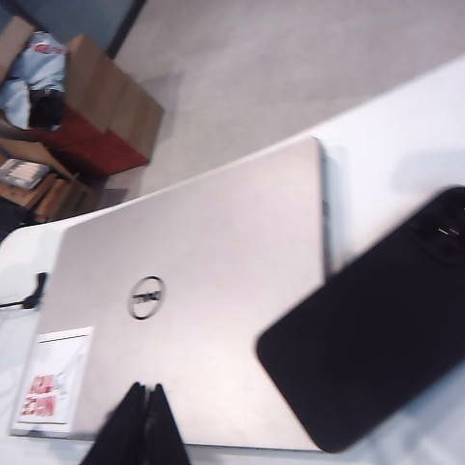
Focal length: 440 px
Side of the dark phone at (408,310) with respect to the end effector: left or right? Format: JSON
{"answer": "right"}
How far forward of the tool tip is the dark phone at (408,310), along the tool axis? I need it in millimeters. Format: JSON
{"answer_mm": 127}
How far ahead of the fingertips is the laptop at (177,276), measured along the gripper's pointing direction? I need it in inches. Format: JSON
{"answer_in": 9.3}
